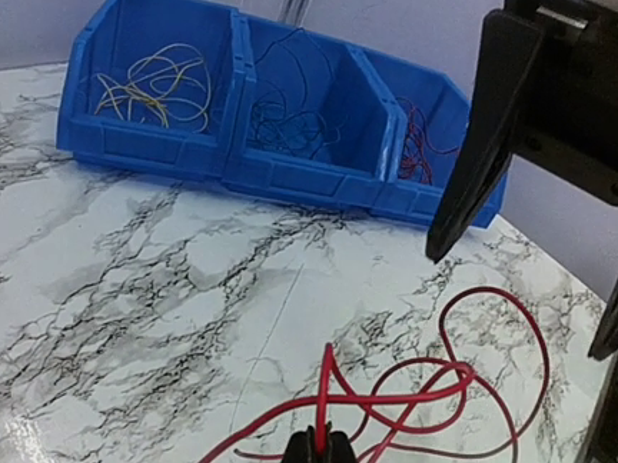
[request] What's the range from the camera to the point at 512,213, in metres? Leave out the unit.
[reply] 0.652
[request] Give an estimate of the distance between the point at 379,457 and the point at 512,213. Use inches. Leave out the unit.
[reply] 18.4
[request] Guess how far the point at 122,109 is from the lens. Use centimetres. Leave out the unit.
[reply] 47.8
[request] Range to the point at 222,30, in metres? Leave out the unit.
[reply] 0.546
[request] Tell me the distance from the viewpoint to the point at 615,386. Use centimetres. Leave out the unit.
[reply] 41.6
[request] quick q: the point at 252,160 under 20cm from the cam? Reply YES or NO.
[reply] NO
